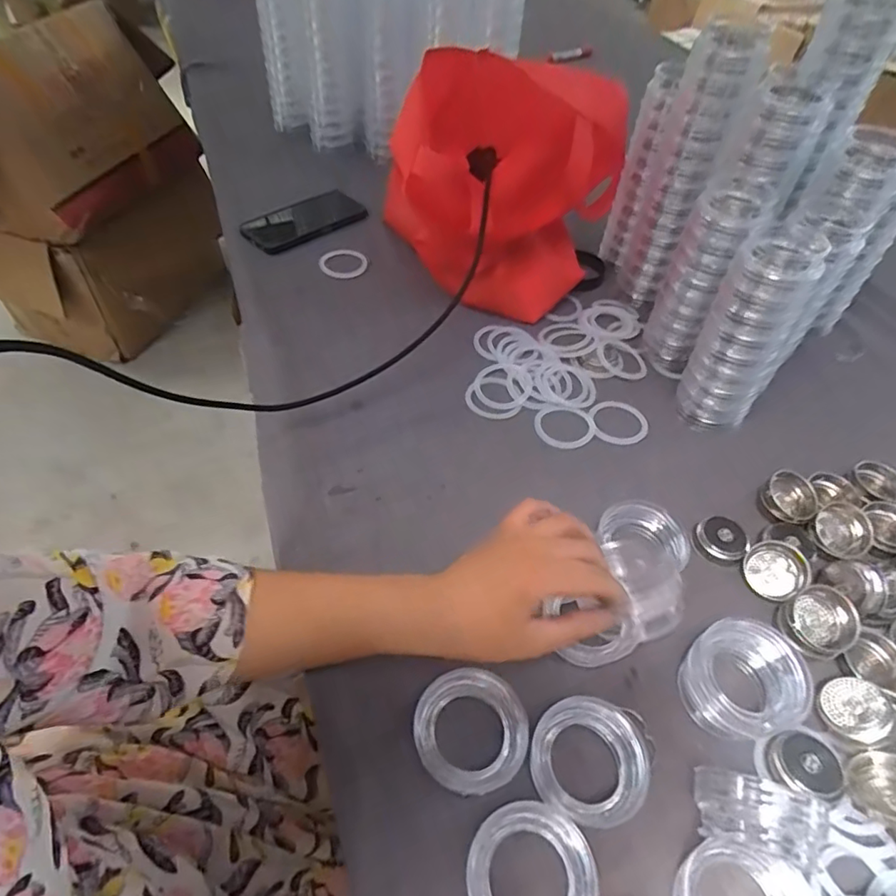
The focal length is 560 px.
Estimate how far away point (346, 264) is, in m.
0.709
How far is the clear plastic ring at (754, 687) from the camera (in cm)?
37.5
